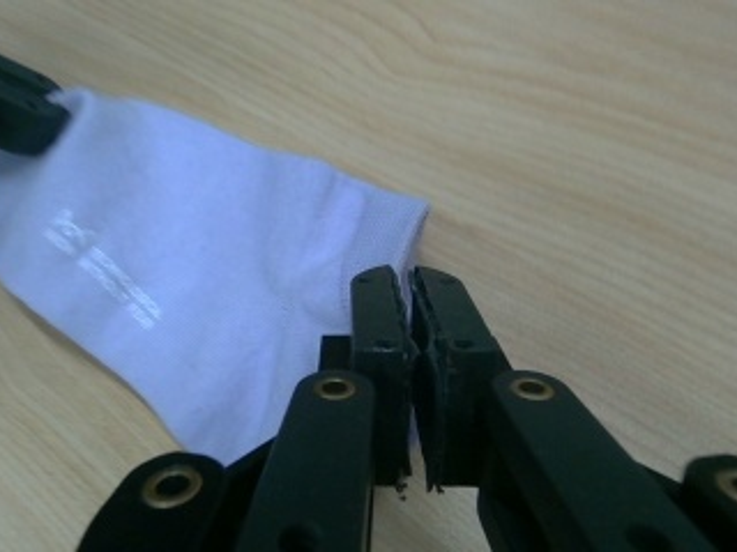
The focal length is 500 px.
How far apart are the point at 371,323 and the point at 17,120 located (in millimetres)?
151

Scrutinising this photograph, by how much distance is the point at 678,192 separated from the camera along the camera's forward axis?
0.531ft

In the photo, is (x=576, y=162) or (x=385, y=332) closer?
(x=385, y=332)

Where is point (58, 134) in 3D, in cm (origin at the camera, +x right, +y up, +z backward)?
(-10.7, 4.9, -17.0)

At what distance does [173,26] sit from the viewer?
222 millimetres

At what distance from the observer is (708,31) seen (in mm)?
196

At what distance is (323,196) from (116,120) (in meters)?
0.09

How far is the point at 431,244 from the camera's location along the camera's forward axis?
15.8cm

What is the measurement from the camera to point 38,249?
16.0 centimetres

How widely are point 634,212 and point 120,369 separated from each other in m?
0.16

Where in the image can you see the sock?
(192,277)

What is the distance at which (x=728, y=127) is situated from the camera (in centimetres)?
17.3

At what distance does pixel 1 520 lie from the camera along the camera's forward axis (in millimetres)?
127

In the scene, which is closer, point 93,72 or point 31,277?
point 31,277

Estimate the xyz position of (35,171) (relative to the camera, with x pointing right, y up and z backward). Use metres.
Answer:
(-0.116, 0.036, -0.170)

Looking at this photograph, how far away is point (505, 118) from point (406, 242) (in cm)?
7.3

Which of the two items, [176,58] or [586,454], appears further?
[176,58]

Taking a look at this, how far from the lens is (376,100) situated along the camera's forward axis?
0.19m
